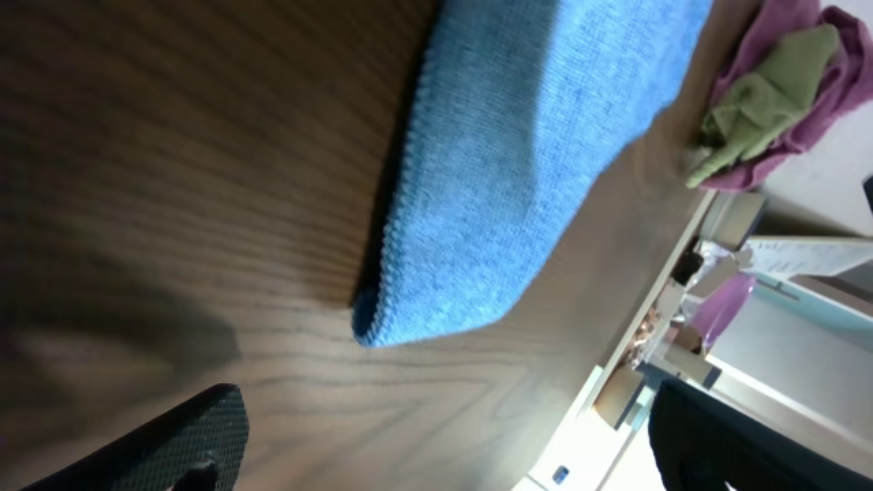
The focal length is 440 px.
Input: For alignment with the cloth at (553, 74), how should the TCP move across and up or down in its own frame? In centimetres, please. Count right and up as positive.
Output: 3.2, 6.1
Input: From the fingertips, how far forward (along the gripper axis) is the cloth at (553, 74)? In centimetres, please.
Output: 6.2
